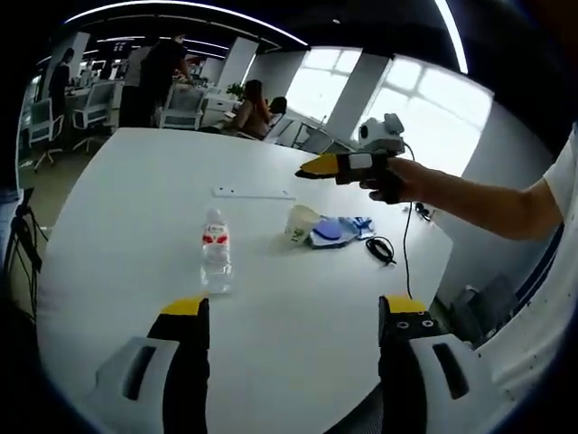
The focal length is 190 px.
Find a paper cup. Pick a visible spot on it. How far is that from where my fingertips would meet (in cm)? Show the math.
Where the fingertips would meet: at (290, 289), depth ≈ 12.4 cm
Paper cup: at (303, 219), depth ≈ 42.6 cm
Ahead = object depth − fingertip depth = 42.6 − 12.4 = 30.2 cm
Right of the fingertips ≈ 2.5 cm
Down from the fingertips ≈ -4.3 cm
Total distance = √(ahead² + right² + down²) = √(30.2² + 2.5² + (-4.3)²) = 30.6 cm
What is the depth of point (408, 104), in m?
2.04
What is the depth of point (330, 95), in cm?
315.8
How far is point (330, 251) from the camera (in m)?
0.51
